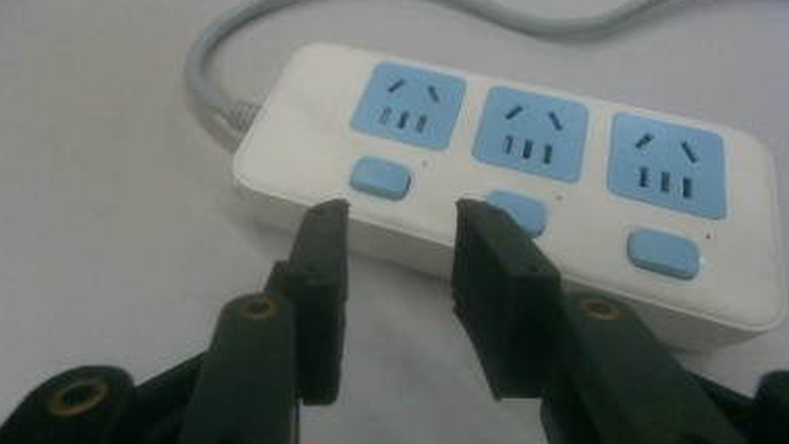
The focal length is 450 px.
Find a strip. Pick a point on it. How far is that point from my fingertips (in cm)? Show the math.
Where the fingertips would meet: pixel (396, 231), depth ~ 11.2 cm
Strip: pixel (513, 179), depth ~ 14.2 cm
Ahead = object depth - fingertip depth = 14.2 - 11.2 = 3.0 cm
Right of the fingertips ~ 3.9 cm
Down from the fingertips ~ -1.5 cm
Distance = sqrt(ahead**2 + right**2 + down**2) = sqrt(3.0**2 + 3.9**2 + (-1.5)**2) = 5.1 cm
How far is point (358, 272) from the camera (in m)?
0.160
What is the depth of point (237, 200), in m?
0.177
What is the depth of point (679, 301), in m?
0.122
